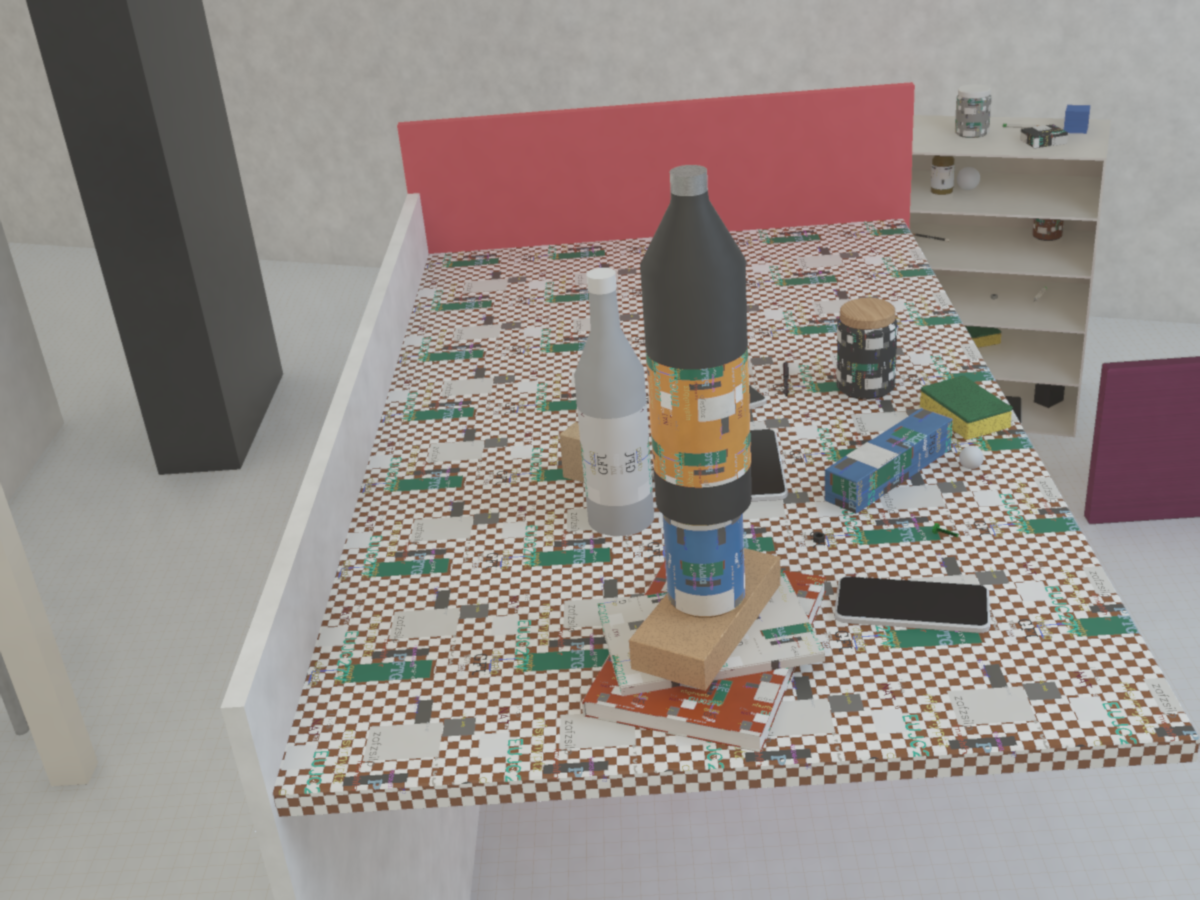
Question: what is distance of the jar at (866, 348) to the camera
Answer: 1.70 m

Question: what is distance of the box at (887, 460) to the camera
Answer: 1.52 m

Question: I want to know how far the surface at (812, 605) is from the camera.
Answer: 1.34 m

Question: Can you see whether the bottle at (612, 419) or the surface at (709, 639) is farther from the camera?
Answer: the bottle at (612, 419)

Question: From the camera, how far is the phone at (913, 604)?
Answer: 1.35 m

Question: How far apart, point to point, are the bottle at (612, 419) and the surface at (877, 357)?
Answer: 0.44 m

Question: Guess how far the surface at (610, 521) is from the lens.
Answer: 1.50 m

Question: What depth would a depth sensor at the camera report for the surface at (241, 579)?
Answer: 3.18 m

